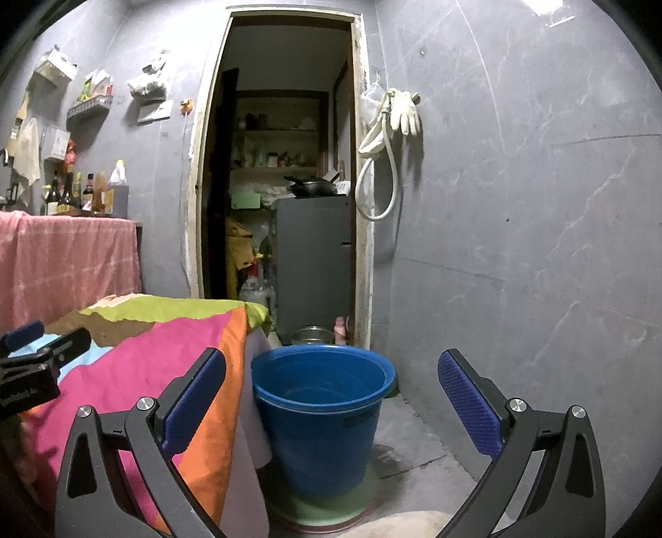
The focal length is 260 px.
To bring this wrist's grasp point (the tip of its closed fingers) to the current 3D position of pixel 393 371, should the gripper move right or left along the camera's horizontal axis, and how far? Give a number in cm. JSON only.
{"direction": "right", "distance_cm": 11.5}

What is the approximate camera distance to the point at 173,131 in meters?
0.783

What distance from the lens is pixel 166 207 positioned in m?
0.836

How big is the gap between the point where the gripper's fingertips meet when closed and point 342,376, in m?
0.463

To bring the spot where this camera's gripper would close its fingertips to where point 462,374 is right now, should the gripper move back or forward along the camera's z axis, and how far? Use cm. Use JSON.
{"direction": "back", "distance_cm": 4.2}

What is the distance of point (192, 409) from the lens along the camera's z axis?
7.6 centimetres

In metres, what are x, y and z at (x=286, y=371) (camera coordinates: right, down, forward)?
(-0.092, 0.212, 0.533)

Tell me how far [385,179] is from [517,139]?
0.640 meters

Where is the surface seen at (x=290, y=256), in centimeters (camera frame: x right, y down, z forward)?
(-20.2, -10.4, 134.0)

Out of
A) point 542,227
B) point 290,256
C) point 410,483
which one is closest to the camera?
point 542,227

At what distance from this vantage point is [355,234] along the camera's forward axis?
1.083m

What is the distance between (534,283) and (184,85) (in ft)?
4.603

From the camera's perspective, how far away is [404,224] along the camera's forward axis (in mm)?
950

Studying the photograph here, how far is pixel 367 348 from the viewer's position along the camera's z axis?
3.629ft

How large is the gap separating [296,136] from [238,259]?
125.5cm

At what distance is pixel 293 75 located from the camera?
1.703m

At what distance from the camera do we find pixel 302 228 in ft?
4.384

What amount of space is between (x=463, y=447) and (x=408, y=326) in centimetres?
51.2

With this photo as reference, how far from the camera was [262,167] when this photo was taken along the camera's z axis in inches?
81.30

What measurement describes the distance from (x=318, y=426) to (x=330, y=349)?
243mm

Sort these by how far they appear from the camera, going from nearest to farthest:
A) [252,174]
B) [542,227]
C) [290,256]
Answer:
[542,227]
[290,256]
[252,174]

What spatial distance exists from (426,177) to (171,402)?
2.905ft

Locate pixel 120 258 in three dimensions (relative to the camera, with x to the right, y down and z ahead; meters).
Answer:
(-0.697, -0.060, 0.641)

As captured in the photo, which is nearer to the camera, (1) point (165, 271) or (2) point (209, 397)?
(2) point (209, 397)

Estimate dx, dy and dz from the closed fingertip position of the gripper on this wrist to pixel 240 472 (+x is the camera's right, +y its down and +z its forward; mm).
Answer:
(-111, 210, 105)

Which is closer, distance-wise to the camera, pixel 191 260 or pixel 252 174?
pixel 191 260

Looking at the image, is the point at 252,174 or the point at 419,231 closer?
the point at 419,231
